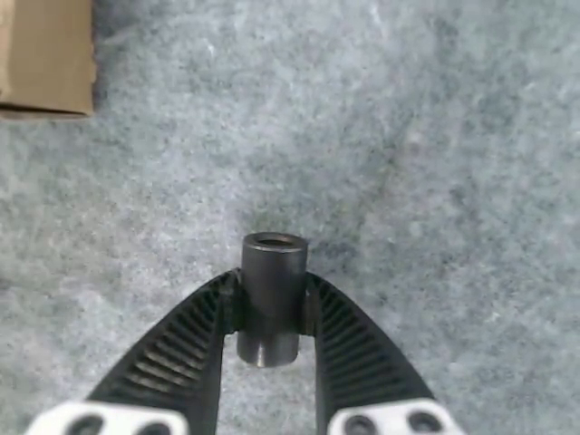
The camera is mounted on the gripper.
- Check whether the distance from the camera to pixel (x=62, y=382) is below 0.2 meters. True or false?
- true
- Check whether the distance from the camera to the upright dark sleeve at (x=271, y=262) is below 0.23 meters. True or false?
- true
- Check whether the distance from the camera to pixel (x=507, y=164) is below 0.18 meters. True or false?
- true
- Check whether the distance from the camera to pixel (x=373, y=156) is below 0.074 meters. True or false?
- false
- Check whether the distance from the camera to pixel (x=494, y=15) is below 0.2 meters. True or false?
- true
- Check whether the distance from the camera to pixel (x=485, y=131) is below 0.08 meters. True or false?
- false
